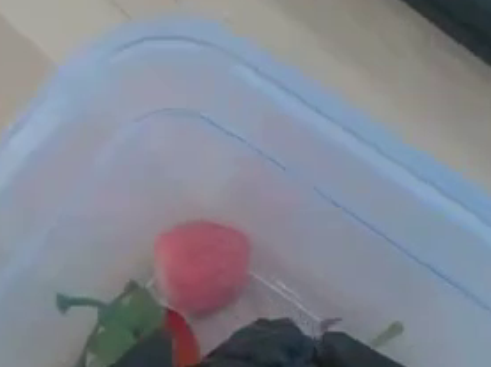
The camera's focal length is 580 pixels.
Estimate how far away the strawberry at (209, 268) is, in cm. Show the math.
True span ≈ 2.9 cm
Edge pixels: (154, 263), (246, 272)
Span in pixels = √((246 − 154)² + (272 − 263)²) = 92 px
Distance from the camera = focal length × true span / span in pixels = 580 × 2.9 / 92 = 18.3 cm
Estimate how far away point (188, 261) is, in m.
0.172
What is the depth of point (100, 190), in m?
0.198
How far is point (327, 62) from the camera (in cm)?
20.1
